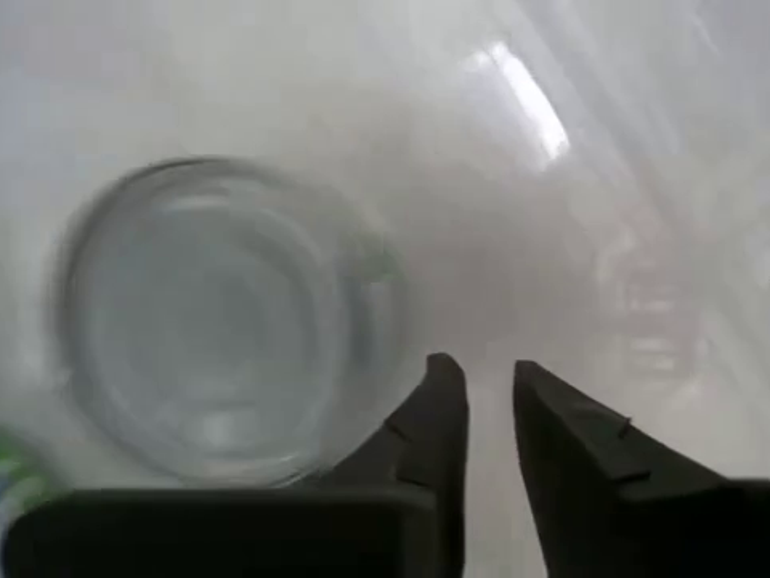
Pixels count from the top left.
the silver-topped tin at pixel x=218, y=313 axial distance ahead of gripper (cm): 5
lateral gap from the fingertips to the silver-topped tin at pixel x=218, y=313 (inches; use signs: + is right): -3
